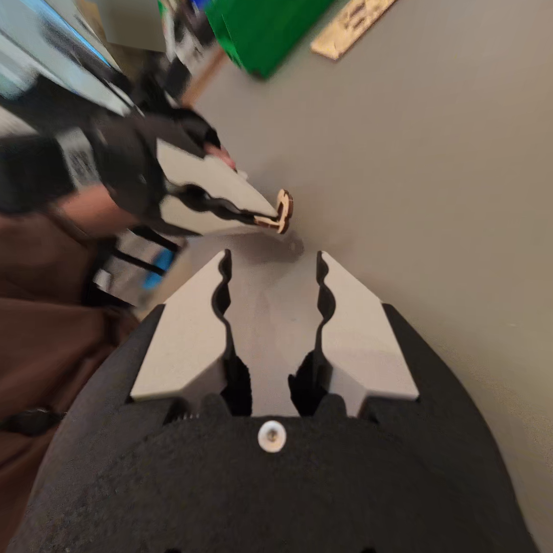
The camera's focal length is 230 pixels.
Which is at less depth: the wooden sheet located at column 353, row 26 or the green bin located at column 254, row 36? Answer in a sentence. It looks like the wooden sheet is nearer.
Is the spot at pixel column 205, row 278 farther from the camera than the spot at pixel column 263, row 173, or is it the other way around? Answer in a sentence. The spot at pixel column 263, row 173 is further away.
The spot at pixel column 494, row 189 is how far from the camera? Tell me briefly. Looks like 13.8 centimetres.
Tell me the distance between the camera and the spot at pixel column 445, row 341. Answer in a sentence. I'd say 12.5 centimetres.
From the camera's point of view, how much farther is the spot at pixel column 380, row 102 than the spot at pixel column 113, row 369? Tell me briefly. 15.3 centimetres more distance.
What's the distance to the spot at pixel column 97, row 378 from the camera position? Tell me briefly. 6.5 centimetres, roughly.
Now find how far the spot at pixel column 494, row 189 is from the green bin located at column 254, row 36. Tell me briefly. approx 41.7 centimetres
